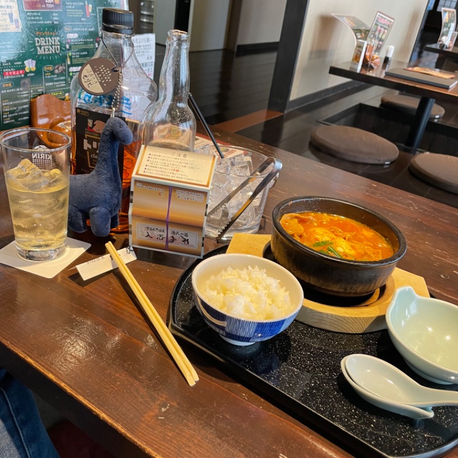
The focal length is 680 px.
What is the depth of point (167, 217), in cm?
71.6
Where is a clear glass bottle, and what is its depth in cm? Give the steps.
Pixel: (110, 101)
Opposite edges: (113, 231), (117, 10)
Apparent size = √((117 - 113)² + (231 - 10)²) = 221 px
Actual size ≈ 25.2 cm
Distance = focal length × actual size / apparent size = 680 × 25.2 / 221 = 77.5 cm
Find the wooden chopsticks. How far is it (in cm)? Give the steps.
Pixel: (156, 319)
Opposite edges: (107, 243), (194, 383)
Apparent size = √((194 - 107)² + (383 - 243)²) = 165 px
Actual size ≈ 15.3 cm
Distance = focal length × actual size / apparent size = 680 × 15.3 / 165 = 63.1 cm
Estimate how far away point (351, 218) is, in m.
0.760
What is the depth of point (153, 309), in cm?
64.1
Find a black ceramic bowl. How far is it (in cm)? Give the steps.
Pixel: (331, 265)
Opposite edges: (273, 231), (394, 267)
Apparent size = √((394 - 273)² + (267 - 231)²) = 126 px
Actual size ≈ 12.3 cm
Distance = focal length × actual size / apparent size = 680 × 12.3 / 126 = 66.4 cm
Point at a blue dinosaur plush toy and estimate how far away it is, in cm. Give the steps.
Pixel: (100, 185)
Opposite edges: (83, 232), (118, 118)
Apparent size = √((118 - 83)² + (232 - 118)²) = 119 px
Actual size ≈ 12.5 cm
Distance = focal length × actual size / apparent size = 680 × 12.5 / 119 = 71.4 cm
